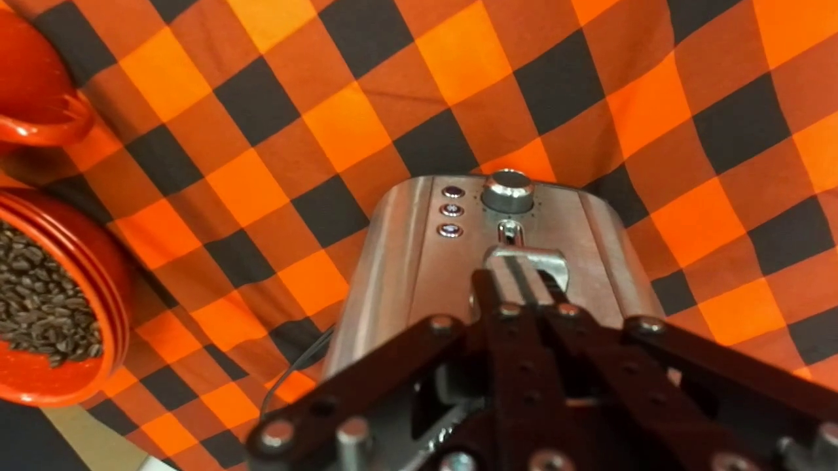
Operator: What is the camera-relative position of the button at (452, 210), in cm, with the axes x right, y up, z backward?
Robot: (1.7, 1.4, -24.8)
Operator: Taking the camera as the origin, where is the knob? Express it as x, y, z in cm along x right, y up, z backward.
Robot: (4.5, 2.5, -24.4)
